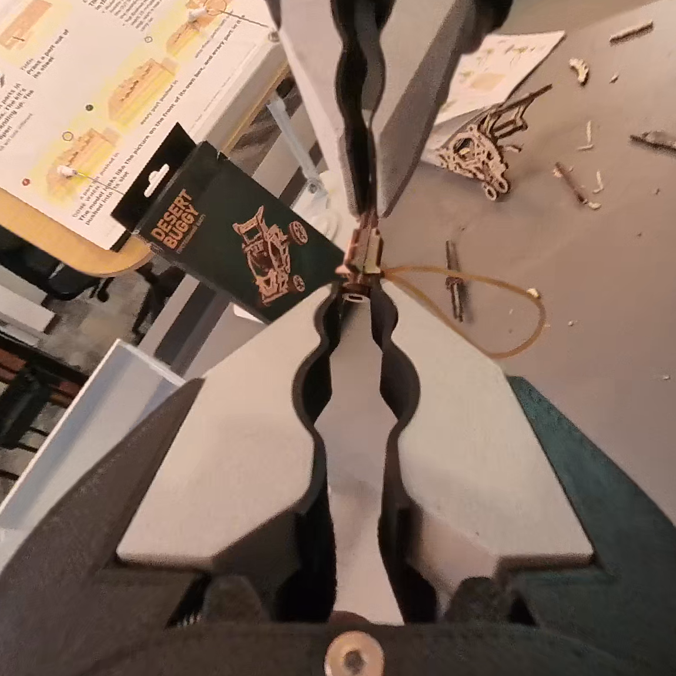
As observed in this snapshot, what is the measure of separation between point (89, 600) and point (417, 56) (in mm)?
144

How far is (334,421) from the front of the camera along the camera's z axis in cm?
39.0

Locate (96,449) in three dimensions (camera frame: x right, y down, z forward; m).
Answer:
(-0.252, 0.117, 0.511)

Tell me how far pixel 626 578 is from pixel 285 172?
2.395 feet

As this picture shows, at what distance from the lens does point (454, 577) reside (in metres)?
0.067

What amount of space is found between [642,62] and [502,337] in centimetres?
26.6

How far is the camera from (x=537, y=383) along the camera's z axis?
29.3 centimetres

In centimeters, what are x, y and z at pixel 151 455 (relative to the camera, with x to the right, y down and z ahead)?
(-3.0, 1.9, 7.9)

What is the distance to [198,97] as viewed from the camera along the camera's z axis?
0.433 metres

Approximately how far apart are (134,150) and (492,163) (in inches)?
12.20

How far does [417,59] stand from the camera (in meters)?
0.133

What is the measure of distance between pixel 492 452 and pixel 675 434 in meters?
0.214

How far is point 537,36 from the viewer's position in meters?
0.483

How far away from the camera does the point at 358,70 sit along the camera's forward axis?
0.492ft

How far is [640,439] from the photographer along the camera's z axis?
0.241 meters

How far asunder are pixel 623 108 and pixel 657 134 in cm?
5.4

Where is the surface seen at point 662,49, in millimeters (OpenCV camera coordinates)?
(261, -232, 367)

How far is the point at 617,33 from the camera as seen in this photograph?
403mm
